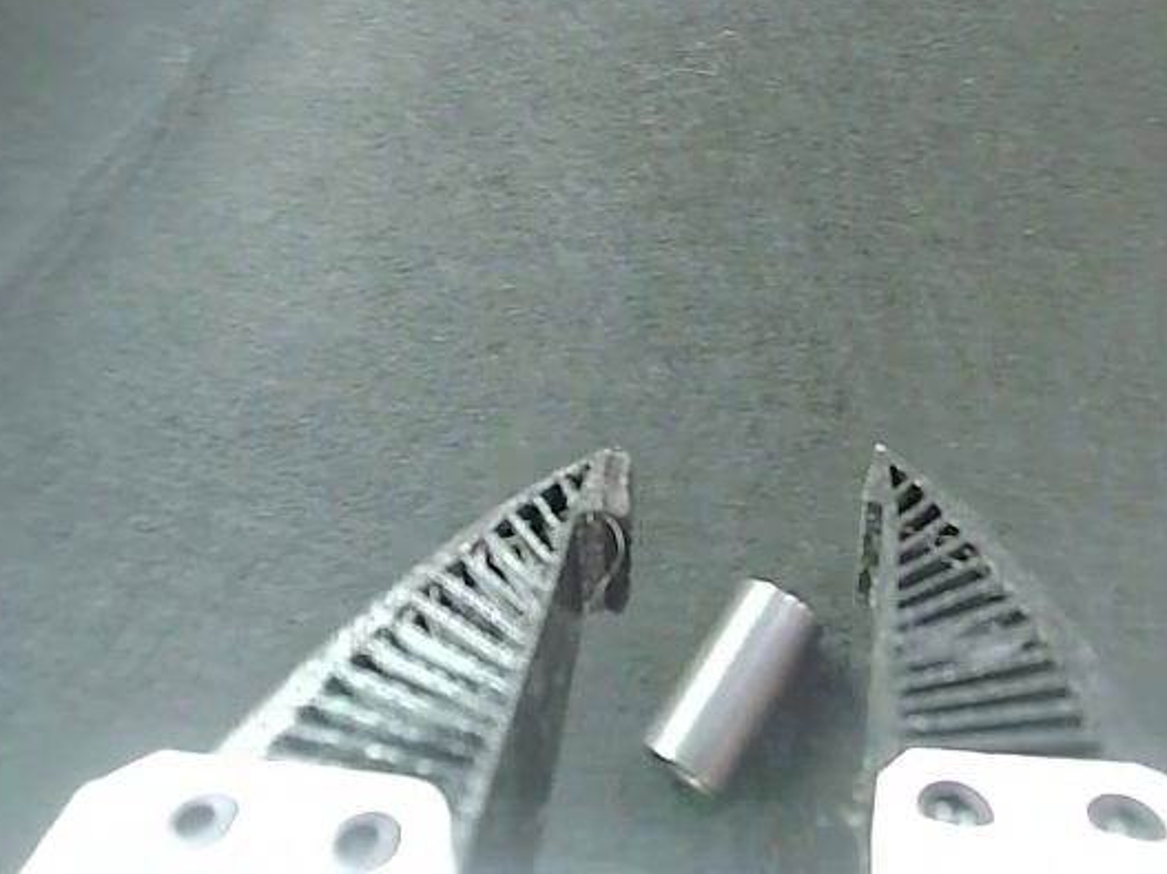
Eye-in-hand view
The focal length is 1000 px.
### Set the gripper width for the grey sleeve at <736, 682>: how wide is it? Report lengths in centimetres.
1.5 cm.

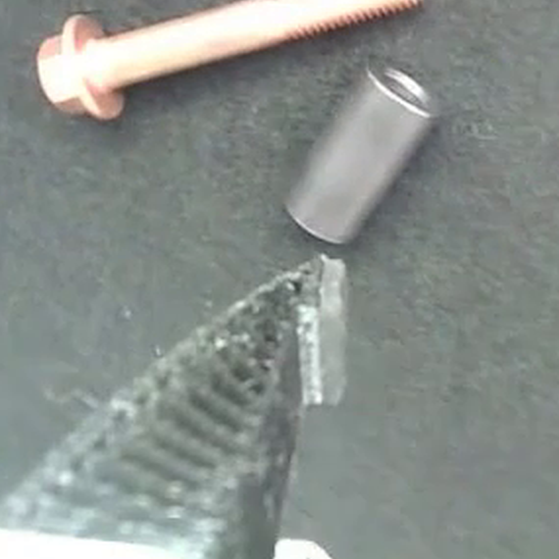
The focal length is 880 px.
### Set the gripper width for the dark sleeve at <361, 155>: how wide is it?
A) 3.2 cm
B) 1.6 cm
B) 1.6 cm

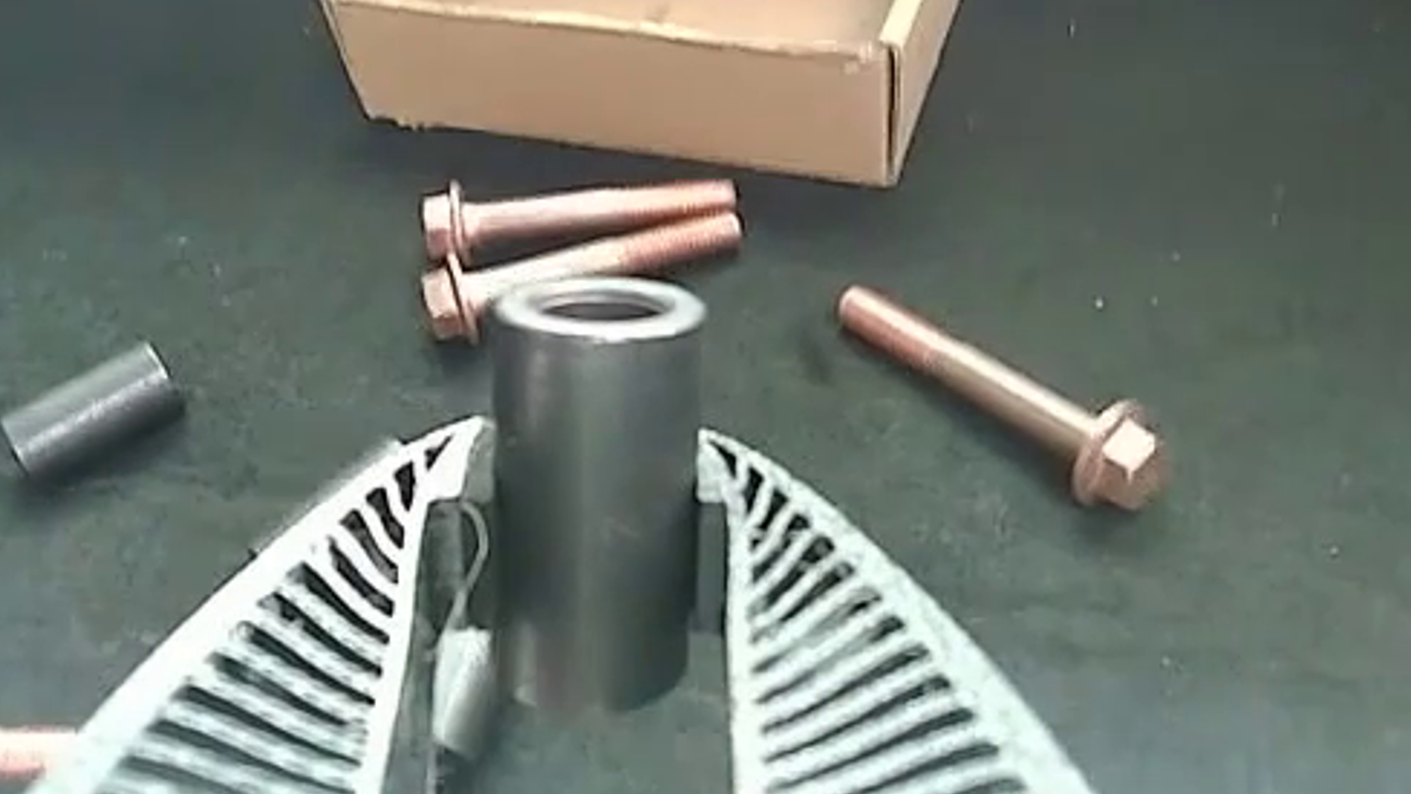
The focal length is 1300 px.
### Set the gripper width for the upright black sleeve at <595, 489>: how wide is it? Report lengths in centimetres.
1.9 cm.

